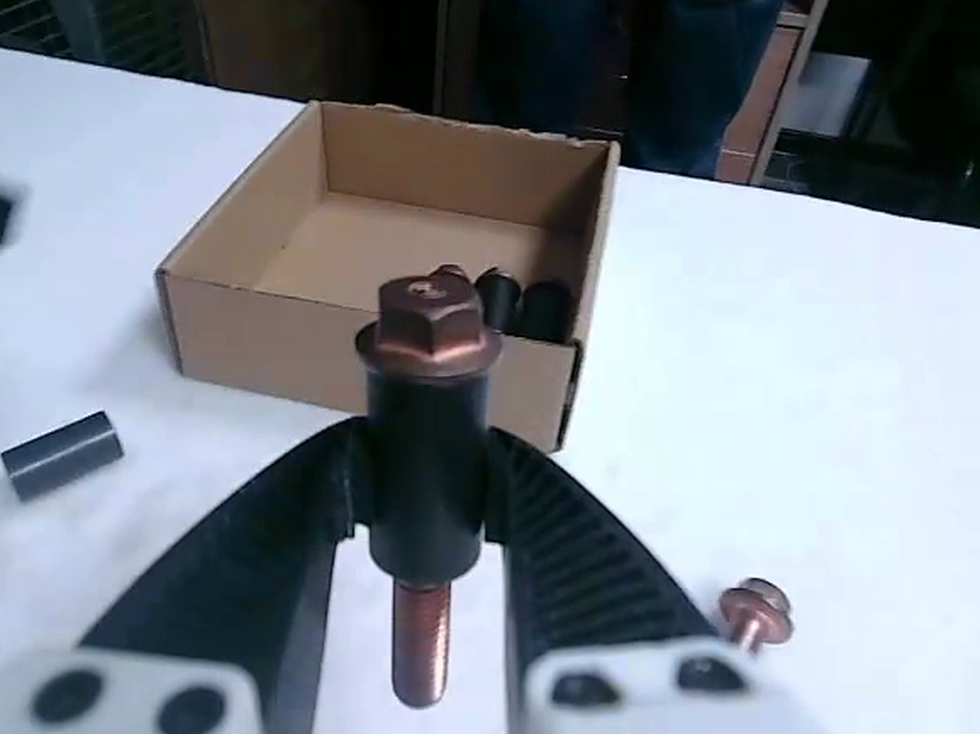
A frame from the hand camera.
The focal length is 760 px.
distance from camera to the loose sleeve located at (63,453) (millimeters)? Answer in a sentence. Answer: The distance from the camera to the loose sleeve located at (63,453) is 248 millimeters.
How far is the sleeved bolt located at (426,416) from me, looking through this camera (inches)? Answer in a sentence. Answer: The estimated depth of the sleeved bolt located at (426,416) from the camera is 4.5 inches.
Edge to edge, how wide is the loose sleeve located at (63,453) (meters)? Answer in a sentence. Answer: In reality, the loose sleeve located at (63,453) is 0.018 meters wide.
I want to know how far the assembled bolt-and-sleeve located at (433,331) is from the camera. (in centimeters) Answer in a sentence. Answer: From the viewpoint of this photo, the assembled bolt-and-sleeve located at (433,331) is 11.2 centimeters away.
